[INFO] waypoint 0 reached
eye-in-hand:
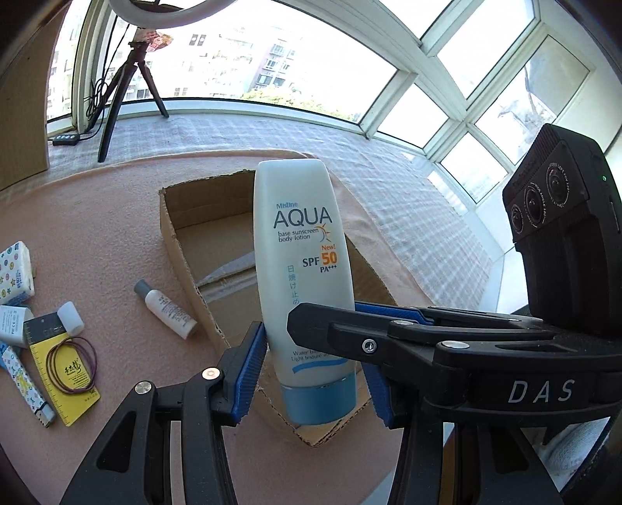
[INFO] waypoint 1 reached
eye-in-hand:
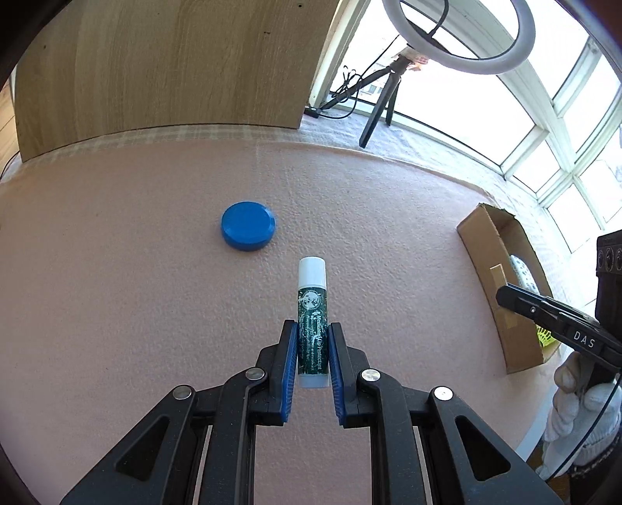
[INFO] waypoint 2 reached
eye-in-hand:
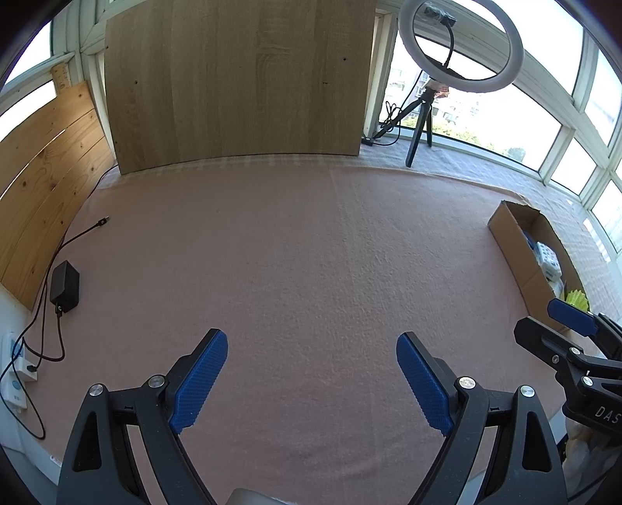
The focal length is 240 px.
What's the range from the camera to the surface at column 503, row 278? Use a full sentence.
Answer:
The camera sees the surface at column 503, row 278 at a depth of 30.3 cm.
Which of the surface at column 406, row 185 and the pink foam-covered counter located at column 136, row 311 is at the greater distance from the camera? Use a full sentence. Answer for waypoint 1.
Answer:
Between the surface at column 406, row 185 and the pink foam-covered counter located at column 136, row 311, the object deeper in the scene is the surface at column 406, row 185.
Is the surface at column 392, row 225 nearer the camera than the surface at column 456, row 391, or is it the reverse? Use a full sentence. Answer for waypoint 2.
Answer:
Between the surface at column 456, row 391 and the surface at column 392, row 225, the nearer to the camera turns out to be the surface at column 456, row 391.
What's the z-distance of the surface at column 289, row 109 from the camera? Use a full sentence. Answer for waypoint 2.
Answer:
The scene depth at the surface at column 289, row 109 is 38.1 cm.
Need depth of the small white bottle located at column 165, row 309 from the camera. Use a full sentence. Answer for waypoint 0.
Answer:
In camera coordinates, the small white bottle located at column 165, row 309 has a depth of 17.8 cm.
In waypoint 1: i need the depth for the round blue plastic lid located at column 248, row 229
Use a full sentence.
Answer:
The round blue plastic lid located at column 248, row 229 has a depth from the camera of 20.0 cm.
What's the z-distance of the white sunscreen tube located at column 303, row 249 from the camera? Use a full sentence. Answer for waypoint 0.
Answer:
The camera is separated from the white sunscreen tube located at column 303, row 249 by 10.7 cm.
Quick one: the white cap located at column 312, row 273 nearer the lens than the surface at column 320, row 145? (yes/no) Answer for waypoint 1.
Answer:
Yes.
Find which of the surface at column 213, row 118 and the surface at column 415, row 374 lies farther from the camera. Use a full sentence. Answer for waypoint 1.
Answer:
Between the surface at column 415, row 374 and the surface at column 213, row 118, the one that lies farther from the camera is the surface at column 213, row 118.
